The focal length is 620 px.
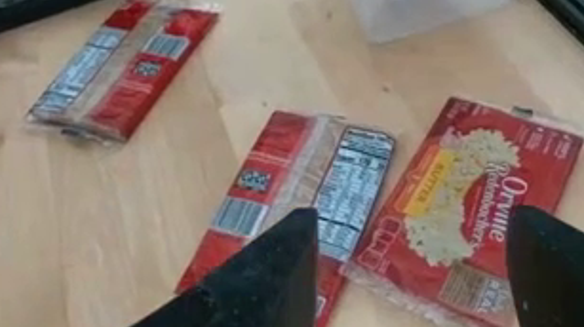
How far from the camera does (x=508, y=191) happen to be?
1.323ft

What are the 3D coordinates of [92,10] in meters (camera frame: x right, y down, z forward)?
(-0.200, -0.155, 0.634)

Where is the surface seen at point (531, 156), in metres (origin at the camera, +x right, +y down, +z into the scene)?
(0.168, -0.005, 0.416)

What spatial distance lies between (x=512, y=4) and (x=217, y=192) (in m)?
0.308

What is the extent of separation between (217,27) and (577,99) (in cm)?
32.6

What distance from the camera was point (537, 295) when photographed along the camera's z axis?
89 millimetres

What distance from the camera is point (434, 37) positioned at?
1.720ft

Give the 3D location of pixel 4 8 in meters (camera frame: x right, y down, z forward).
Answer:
(-0.280, -0.153, 0.622)

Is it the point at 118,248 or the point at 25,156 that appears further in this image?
the point at 25,156

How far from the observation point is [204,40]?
57.5cm

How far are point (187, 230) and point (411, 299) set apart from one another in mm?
168

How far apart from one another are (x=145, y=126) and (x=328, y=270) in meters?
0.213

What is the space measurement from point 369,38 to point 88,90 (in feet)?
0.809

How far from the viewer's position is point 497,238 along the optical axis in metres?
0.382

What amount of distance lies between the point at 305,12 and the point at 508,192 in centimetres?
27.1

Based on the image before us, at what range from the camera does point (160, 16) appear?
1.946 feet

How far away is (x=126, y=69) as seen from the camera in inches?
21.76

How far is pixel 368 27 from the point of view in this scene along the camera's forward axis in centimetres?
51.2

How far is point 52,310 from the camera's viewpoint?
0.433 m

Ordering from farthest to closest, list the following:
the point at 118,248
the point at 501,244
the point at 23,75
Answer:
the point at 23,75 > the point at 118,248 > the point at 501,244

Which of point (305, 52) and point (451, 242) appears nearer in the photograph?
point (451, 242)

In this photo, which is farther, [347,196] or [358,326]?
[347,196]

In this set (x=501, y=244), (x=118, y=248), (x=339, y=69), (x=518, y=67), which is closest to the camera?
(x=501, y=244)
